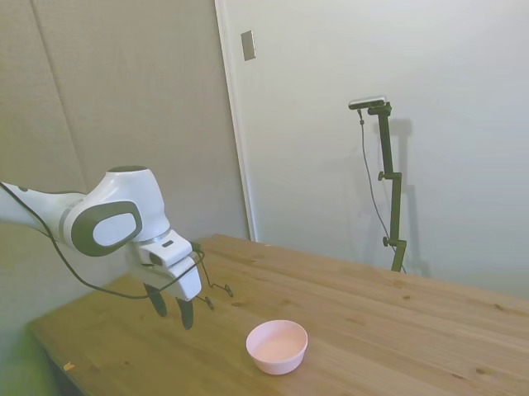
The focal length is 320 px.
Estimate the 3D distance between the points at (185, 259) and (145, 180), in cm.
16.2
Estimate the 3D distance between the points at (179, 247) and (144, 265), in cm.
9.1
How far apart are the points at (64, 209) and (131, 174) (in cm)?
12.1
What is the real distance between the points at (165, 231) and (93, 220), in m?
0.142
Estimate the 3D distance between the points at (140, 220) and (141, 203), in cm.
3.2
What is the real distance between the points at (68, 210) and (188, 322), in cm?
31.9
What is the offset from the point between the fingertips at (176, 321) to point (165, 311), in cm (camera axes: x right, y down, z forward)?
-3.1, -1.3, 2.5
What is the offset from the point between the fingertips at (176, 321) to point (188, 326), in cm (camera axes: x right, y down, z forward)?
3.5, -0.3, -3.4
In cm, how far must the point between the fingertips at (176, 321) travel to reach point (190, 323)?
5.0
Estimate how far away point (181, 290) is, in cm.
60.1
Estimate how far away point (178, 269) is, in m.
0.585
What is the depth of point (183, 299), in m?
0.638
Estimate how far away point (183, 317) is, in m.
0.654
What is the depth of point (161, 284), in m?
0.641
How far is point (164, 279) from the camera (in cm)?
62.8
